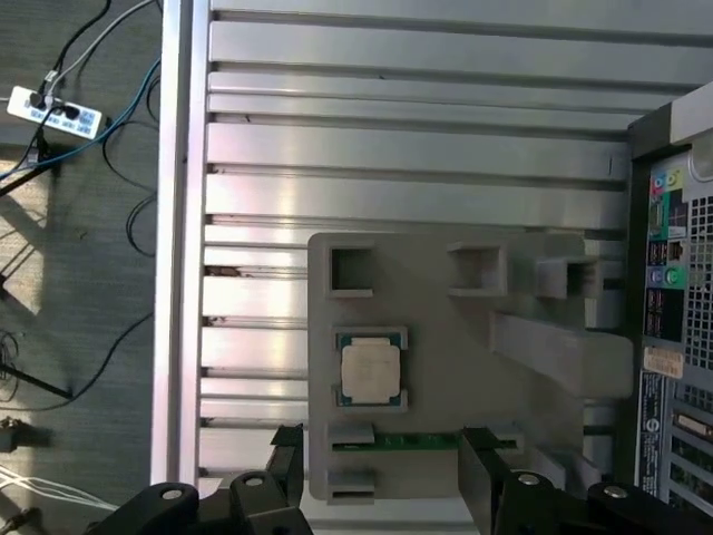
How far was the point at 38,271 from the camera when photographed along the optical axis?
114.0 cm

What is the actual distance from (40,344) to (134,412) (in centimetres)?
30.3

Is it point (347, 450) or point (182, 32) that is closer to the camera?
point (347, 450)

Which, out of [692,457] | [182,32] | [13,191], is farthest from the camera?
[13,191]

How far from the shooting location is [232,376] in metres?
0.344

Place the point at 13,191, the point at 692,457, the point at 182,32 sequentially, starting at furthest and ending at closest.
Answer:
the point at 13,191 > the point at 182,32 > the point at 692,457

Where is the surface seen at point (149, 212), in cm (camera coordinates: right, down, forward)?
(-53.9, -15.8, 114.4)

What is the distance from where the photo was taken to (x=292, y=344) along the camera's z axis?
34.3 cm

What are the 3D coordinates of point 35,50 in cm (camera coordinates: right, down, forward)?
(-83.2, -57.5, 112.8)

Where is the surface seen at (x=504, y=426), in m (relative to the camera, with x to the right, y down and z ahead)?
(0.114, 0.118, 0.337)

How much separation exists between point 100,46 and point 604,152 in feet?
4.151

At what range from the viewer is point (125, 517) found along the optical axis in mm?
87

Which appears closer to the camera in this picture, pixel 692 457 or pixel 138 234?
pixel 692 457

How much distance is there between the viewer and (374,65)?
1.123ft

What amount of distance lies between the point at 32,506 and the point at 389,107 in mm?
1424

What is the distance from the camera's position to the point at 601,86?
0.350 meters

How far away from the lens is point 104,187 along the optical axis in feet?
3.728

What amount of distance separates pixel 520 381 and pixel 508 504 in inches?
10.37

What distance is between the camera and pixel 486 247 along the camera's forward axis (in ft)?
1.009

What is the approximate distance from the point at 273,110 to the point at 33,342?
45.78 inches

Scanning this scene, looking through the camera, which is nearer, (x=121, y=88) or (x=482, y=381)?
(x=482, y=381)

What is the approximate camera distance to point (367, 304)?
33.8 centimetres

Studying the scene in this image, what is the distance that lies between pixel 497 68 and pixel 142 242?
1.047 m
